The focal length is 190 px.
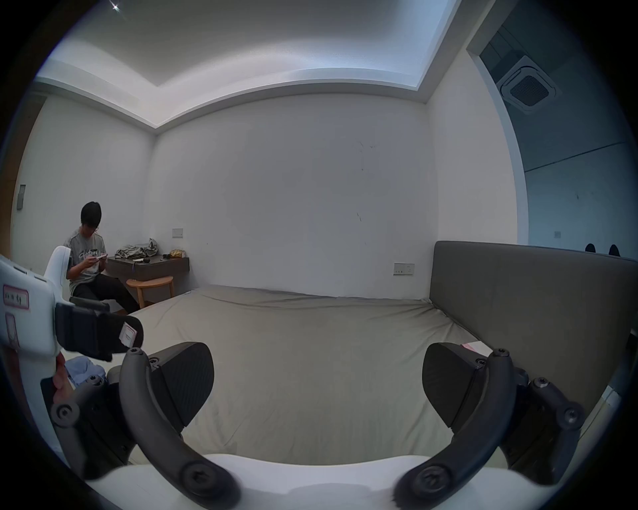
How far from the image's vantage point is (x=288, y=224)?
1.48 m

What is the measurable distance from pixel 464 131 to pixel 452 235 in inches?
29.47

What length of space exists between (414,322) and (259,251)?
1274mm

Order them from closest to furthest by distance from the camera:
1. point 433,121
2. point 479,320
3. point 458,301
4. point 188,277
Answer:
1. point 479,320
2. point 458,301
3. point 433,121
4. point 188,277

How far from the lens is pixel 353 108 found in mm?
1327

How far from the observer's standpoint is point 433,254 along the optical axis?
1.34 m

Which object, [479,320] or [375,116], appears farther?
[375,116]

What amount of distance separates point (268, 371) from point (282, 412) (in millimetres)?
196

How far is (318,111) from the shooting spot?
1364 millimetres

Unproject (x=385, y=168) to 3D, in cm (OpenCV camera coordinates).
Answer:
(53.7, -70.2, 135.4)

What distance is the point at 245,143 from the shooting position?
4.791ft

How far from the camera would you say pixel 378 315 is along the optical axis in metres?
1.11

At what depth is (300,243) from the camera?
1481 mm

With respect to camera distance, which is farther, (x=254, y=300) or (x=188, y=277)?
(x=188, y=277)

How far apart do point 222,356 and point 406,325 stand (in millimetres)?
950

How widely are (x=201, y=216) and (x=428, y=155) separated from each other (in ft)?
7.01

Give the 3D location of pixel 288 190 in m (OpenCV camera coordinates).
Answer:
(-0.250, -0.523, 1.456)

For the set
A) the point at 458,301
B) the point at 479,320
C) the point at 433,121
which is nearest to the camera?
the point at 479,320

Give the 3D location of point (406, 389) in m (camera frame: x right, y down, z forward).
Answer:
(0.293, 0.448, 0.481)

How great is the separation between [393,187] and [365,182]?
8.87 inches

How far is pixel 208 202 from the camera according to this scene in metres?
1.54

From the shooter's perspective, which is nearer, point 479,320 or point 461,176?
point 479,320

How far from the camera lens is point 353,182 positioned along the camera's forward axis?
139.6 cm
